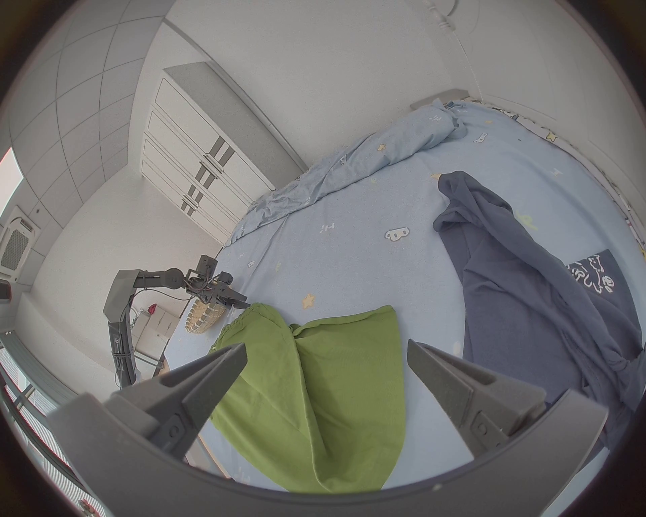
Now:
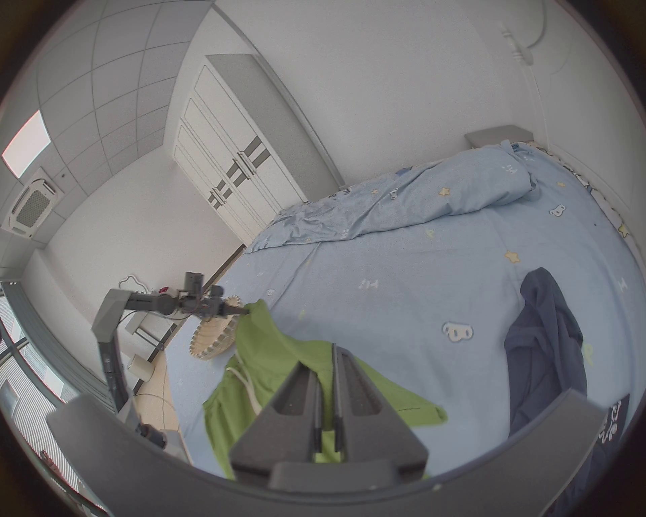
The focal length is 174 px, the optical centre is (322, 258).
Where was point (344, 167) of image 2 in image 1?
[305, 153]
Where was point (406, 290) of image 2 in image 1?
[355, 221]
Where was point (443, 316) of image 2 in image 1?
[384, 228]
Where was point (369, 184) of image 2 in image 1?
[324, 159]
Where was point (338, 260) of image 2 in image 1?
[303, 221]
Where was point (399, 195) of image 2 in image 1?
[347, 160]
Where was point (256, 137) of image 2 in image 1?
[219, 137]
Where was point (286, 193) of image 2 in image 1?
[254, 185]
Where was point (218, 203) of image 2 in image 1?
[191, 209]
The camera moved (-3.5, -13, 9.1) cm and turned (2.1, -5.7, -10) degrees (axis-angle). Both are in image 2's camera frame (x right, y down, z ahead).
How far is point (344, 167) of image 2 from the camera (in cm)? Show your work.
Match in image 1: (305, 153)
Lens distortion: too large to triangulate
Depth ≈ 152.0 cm
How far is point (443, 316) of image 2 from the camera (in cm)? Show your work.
Match in image 1: (384, 228)
Lens distortion: too large to triangulate
Depth ≈ 26.5 cm
